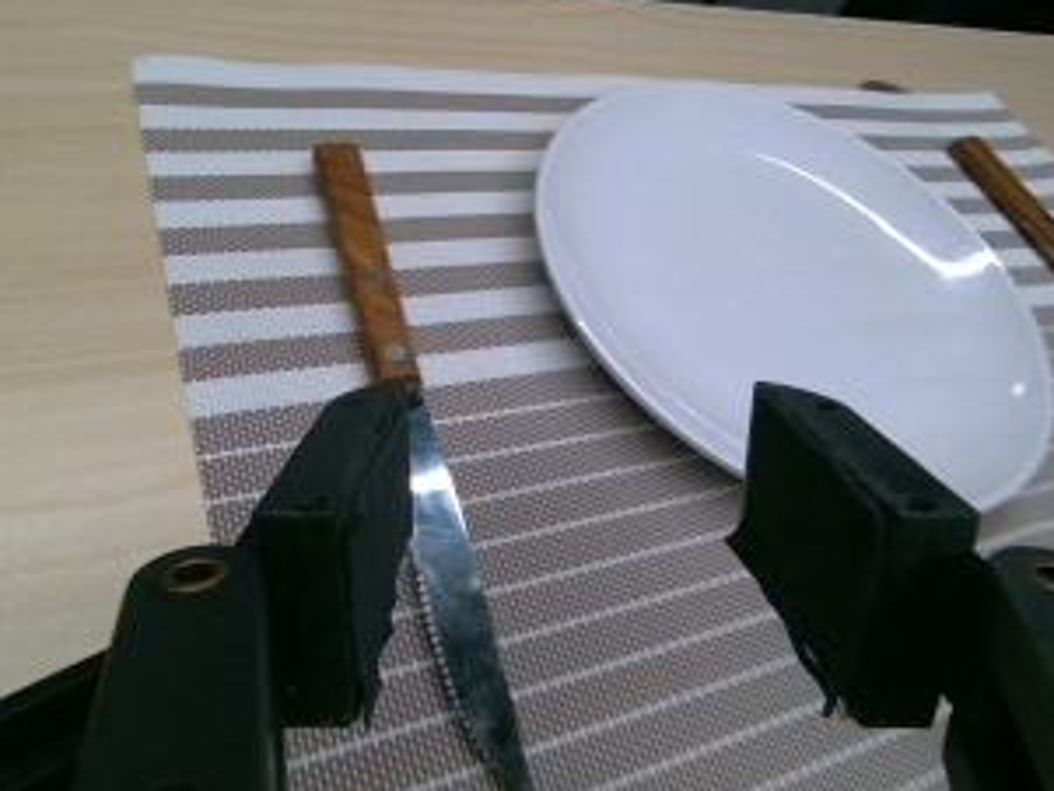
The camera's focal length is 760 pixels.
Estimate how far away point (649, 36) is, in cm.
37.2
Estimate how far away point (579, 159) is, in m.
0.277
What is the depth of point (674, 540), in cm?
21.4
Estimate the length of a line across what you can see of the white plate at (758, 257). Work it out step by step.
Physical size ≈ 19.5 cm
Edge pixels: (554, 145), (1035, 465)
Apparent size = sqrt((1035 - 554)^2 + (465 - 145)^2) = 578 px
